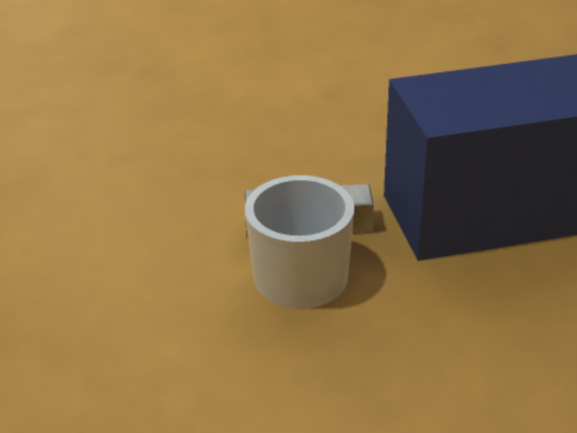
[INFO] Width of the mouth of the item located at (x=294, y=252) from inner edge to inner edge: 1.8 in
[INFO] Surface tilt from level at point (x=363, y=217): 90 deg
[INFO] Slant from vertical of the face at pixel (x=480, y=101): 90 deg
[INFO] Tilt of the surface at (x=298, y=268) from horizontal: 87 deg
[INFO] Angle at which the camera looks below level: 38 deg
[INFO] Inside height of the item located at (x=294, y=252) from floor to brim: 1.4 in
